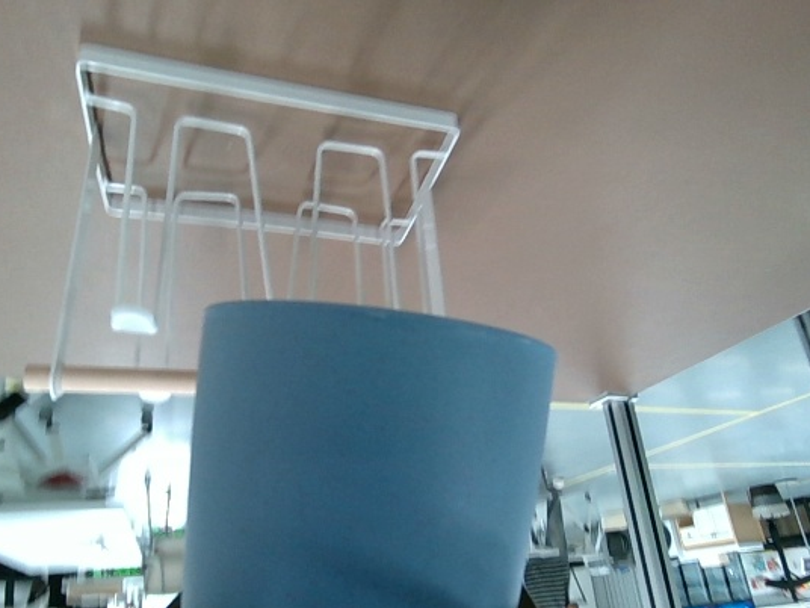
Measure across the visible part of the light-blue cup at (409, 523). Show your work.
Real size ~ 6.3 cm
Edges: (189, 510), (528, 531)
Apparent size = sqrt((528 - 189)**2 + (531 - 510)**2) = 340 px
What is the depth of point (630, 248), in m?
0.55
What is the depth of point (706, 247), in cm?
55.7
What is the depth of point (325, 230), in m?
0.47
